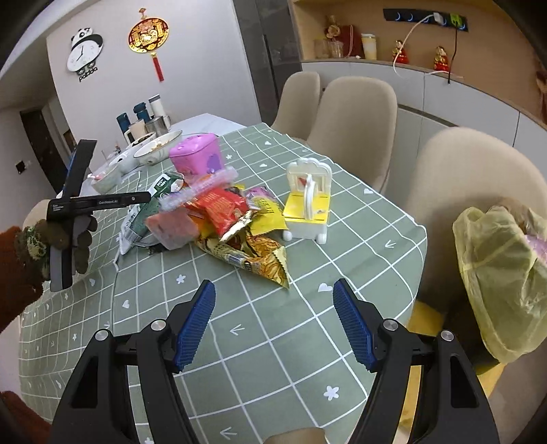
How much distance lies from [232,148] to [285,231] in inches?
13.69

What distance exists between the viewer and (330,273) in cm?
21.9

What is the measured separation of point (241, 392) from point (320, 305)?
11.4 centimetres

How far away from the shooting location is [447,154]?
9.32 inches

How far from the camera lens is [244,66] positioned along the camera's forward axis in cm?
158.8

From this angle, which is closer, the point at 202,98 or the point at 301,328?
the point at 301,328

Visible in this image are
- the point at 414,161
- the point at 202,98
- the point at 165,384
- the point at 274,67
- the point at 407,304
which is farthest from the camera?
the point at 202,98

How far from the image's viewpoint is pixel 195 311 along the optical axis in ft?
0.280

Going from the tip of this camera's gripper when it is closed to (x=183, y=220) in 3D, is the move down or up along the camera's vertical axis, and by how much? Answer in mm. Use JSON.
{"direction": "up", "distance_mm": 48}

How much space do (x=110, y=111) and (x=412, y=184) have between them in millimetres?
2148

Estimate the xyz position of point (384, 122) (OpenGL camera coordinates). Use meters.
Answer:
(0.405, 0.396, -0.627)

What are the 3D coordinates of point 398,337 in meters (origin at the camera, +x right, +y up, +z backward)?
(0.047, -0.041, -0.063)

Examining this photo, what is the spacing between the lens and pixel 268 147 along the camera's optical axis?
47.4 centimetres

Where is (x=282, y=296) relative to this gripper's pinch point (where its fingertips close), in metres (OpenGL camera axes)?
(0.007, -0.033, -0.082)

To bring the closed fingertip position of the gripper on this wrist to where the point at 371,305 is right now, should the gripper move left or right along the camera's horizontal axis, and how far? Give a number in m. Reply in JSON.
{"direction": "right", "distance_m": 0.043}

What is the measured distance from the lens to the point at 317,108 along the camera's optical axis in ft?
3.229

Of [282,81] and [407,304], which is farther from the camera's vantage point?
[282,81]

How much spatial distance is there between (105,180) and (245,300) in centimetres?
59.6

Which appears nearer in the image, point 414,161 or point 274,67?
point 414,161

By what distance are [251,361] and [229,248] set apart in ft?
0.418

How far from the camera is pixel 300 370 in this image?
0.509 feet

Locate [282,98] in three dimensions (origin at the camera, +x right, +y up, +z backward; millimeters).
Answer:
(56, 864, -1196)

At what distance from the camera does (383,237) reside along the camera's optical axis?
0.238m

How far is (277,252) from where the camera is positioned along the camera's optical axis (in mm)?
208

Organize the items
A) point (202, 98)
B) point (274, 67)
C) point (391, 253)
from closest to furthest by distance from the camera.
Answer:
point (391, 253), point (274, 67), point (202, 98)

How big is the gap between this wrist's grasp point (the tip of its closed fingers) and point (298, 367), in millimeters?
92

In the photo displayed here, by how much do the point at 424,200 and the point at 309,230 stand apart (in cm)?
20.9
